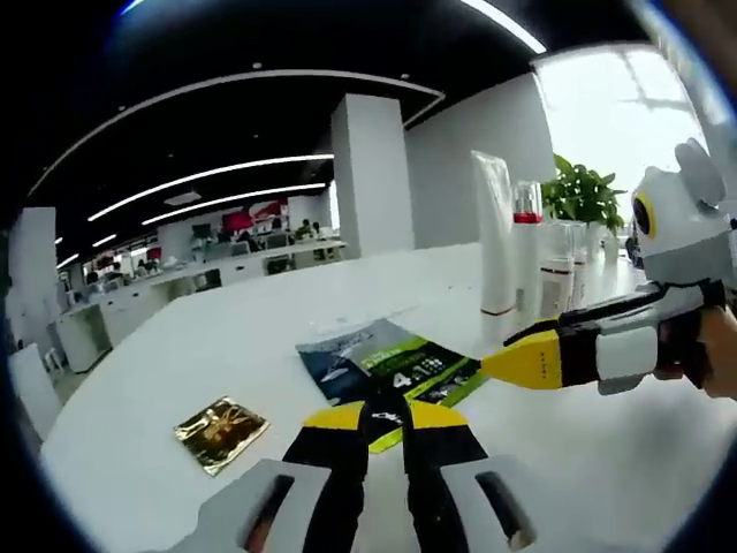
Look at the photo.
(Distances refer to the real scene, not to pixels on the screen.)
Prompt: How far do you reckon pixel column 463, row 376 is from pixel column 355, row 153?
Response: They're about 2577 millimetres apart.

Prompt: What's farther from the viewpoint: pixel column 299, row 351 or pixel column 455, row 151?
Response: It's pixel column 455, row 151.

Prompt: Camera-to-pixel column 386, row 153 range?
Response: Approximately 2389 millimetres.

Prompt: Is it pixel column 410, row 349 or pixel column 346, row 387 that's closer to the camera?
Response: The closer one is pixel column 346, row 387.

Prompt: How far does pixel column 463, row 376 lie from the point of view of this shot?
Response: Depth: 177 millimetres.

